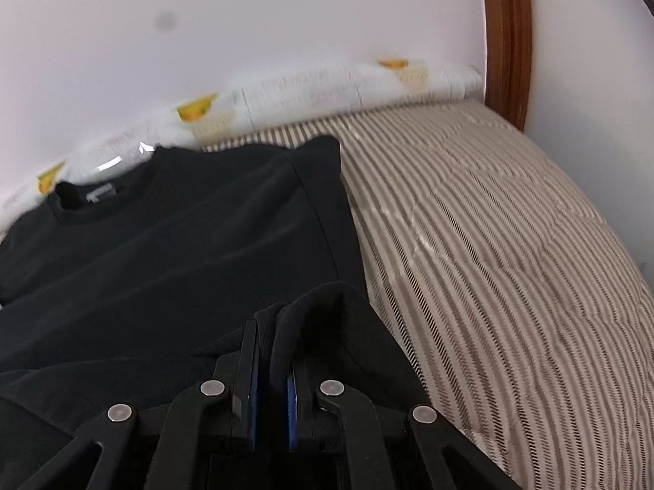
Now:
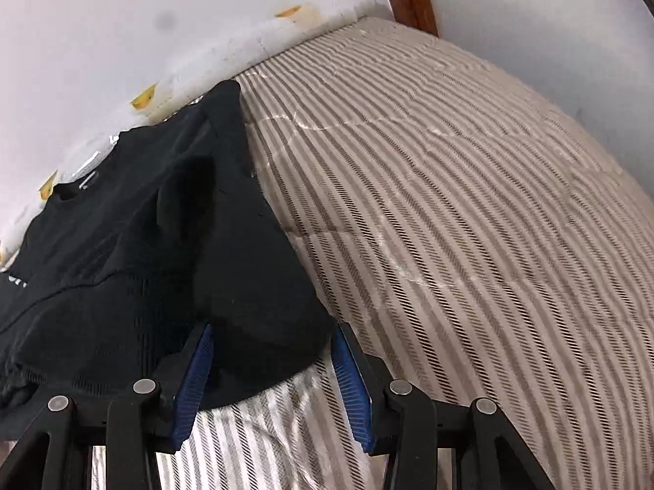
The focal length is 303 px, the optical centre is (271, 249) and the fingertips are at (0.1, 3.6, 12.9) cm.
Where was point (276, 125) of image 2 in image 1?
[390, 227]
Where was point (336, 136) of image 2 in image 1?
[472, 280]
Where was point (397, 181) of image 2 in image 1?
[534, 370]
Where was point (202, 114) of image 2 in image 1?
[294, 176]
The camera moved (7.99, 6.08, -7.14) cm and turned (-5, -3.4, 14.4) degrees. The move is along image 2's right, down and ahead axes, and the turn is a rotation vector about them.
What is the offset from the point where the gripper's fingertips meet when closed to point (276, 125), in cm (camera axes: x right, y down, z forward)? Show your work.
In image 1: (390, 227)
Lens distortion: small
With the camera's turn undone = (390, 227) rotated by (5, 3.4, -14.4) degrees = (400, 167)
Disparity in x = 400 - 276 = 124 px
Pixels from centre = 400 - 271 = 129 px
Depth = (focal length * move right - pixels from centre * move ahead) / disparity = (303 * 7.99 - 129 * (-7.14)) / 124 = (2420.97 - (-921.06)) / 124 = 3342.03 / 124 = 27.0 cm
Right of the camera ~ 0.5 cm
Down from the camera ~ -11.7 cm
Offset = (right, down, depth) - fingertips = (0.5, -11.7, 27.0) - (0.1, 3.6, 12.9) = (0.4, -15.3, 14.1) cm
Between the fingers? no
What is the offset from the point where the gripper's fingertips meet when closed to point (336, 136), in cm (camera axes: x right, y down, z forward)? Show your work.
In image 1: (472, 280)
Lens distortion: too large to triangulate
Estimated depth ~ 21.7 cm
Right of the camera ~ 5.0 cm
Down from the camera ~ -8.7 cm
Offset = (right, down, depth) - fingertips = (5.0, -8.7, 21.7) - (0.1, 3.6, 12.9) = (4.9, -12.3, 8.8) cm
Between the fingers? no
